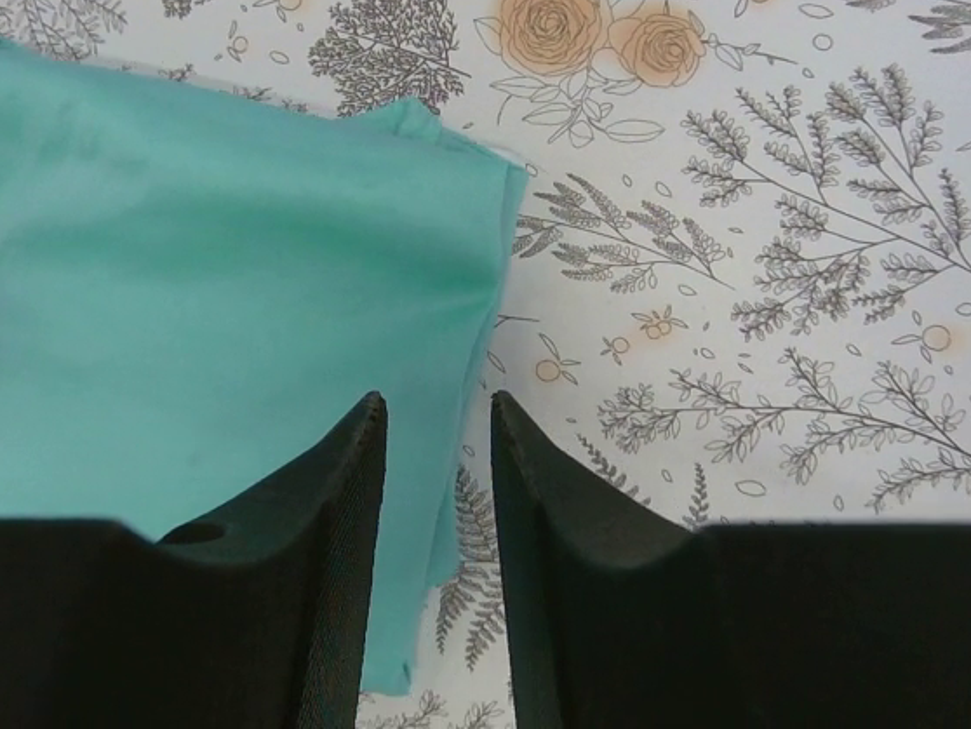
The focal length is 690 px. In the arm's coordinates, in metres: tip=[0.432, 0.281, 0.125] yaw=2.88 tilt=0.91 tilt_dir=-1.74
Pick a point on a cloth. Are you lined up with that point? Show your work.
Cloth: pixel (185, 268)
Where the gripper would land if it went straight down: (473, 379)
Offset right in the picture ≈ -0.105 m
Offset up in the picture ≈ 0.041 m
Picture right, in the arm's axes = (cos(yaw), sin(yaw)) = (cos(2.88), sin(2.88)) = (-0.966, 0.259)
Picture up, in the arm's axes = (-sin(yaw), cos(yaw)) = (-0.259, -0.966)
Move = offset right × picture right + offset up × picture up = -0.105 × (-0.966, 0.259) + 0.041 × (-0.259, -0.966) = (0.091, -0.067) m
Goal = tip + move = (0.432, 0.281) + (0.091, -0.067) = (0.523, 0.214) m
Distance to move = √(0.091² + (-0.067)²) = 0.113 m
Lined up (within 0.02 m)? 0.113 ≥ 0.02, so no
